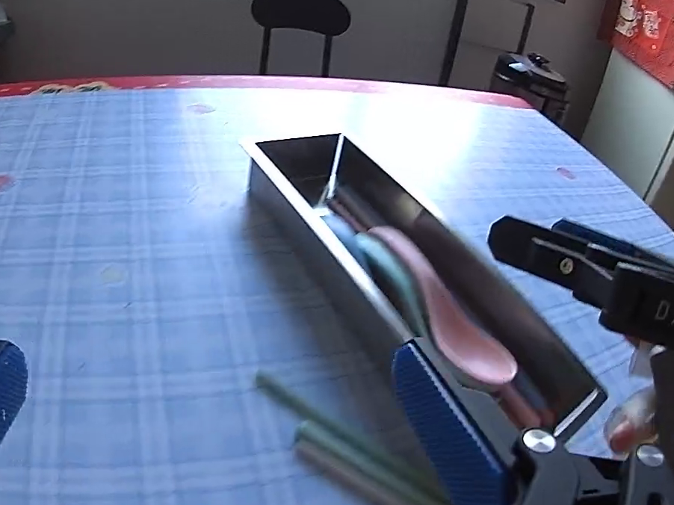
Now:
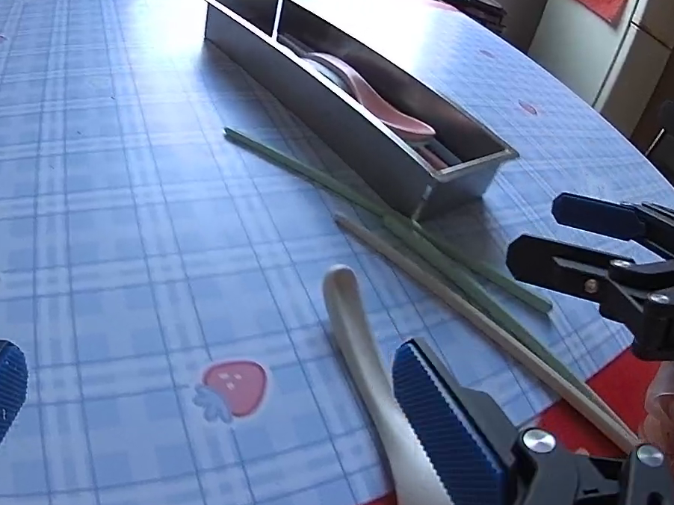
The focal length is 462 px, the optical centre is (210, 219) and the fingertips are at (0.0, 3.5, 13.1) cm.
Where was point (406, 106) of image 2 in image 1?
[483, 314]
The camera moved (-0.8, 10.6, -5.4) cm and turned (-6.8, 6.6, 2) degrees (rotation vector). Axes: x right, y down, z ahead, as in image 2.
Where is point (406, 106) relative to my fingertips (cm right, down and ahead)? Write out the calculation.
In image 1: (483, 314)
Lens distortion: too large to triangulate
Depth: about 32.0 cm
Right of the camera: about 14.9 cm
Down from the camera: about -8.5 cm
From the fingertips = (right, down, depth) - fingertips = (14.9, -8.5, 32.0) - (0.0, 3.5, 13.1) = (14.9, -12.0, 18.9) cm
If I closed now, would that point be between the fingertips? no
